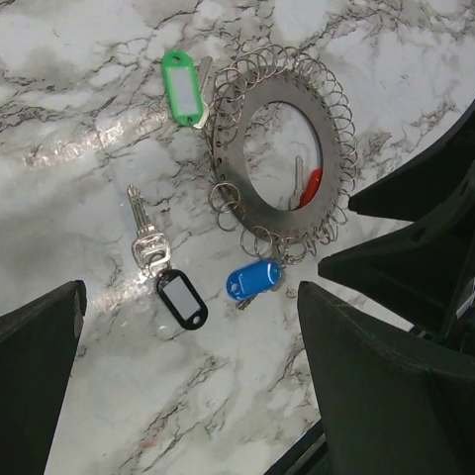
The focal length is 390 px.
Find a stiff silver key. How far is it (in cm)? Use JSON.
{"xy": [151, 246], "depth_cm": 24.9}
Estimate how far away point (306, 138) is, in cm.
32.4
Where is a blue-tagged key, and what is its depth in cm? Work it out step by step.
Pixel: (248, 281)
Edge pixels: (248, 267), (260, 292)
Apparent size = √((260 − 248)² + (292 − 267)²) = 28 px
Real size ≈ 2.1 cm
Depth = focal length × real size ÷ apparent size = 390 × 2.1 ÷ 28 = 29.2 cm
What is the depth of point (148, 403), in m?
0.253
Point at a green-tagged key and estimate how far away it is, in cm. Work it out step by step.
Pixel: (178, 68)
Edge pixels: (174, 51), (190, 125)
Apparent size = √((190 − 174)² + (125 − 51)²) = 76 px
Real size ≈ 4.9 cm
Depth = focal length × real size ÷ apparent size = 390 × 4.9 ÷ 76 = 25.1 cm
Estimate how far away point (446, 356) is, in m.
0.078
